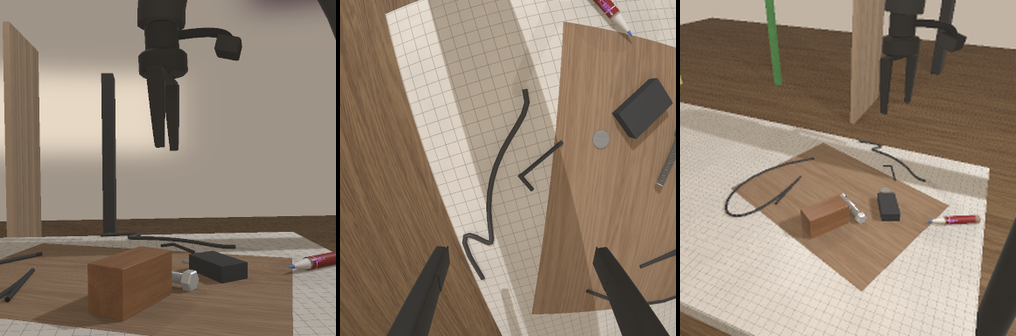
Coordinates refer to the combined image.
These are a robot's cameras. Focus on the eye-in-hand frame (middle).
Operator: what in-plane offset gets the end effector aligned with the marker at [613, 13] in the wrist cam view
Answer in a sentence.
Robot: Adjust 10.2 cm right and 18.1 cm up.
Operator: How far should you strafe to line up with the hex key at [536, 163]? Tell me briefly.
Robot: About 2.1 cm right, I think.
Operator: tell me up or down in the wrist image to point at the bolt at [674, 151]
Answer in a sentence.
Robot: Shift up, then it points at the bolt at [674, 151].
Operator: How far is the hex key at [536, 163] beyond where the jaws currently end, along the gripper axis? Tell me briefly.
Robot: Approximately 14.2 cm.
Operator: lateral offset of the block at [642, 107] from the gripper fingers? Tell me briefly.
Robot: Should be 13.5 cm right.
Operator: Distance between end-effector fingertips and the coin at [600, 139]? Tell me briefly.
Robot: Looks like 18.0 cm.
Operator: Is the bolt at [674, 151] located on the left relative to the gripper in this image? Write 1 for yes and 0 for no.
Robot: 0
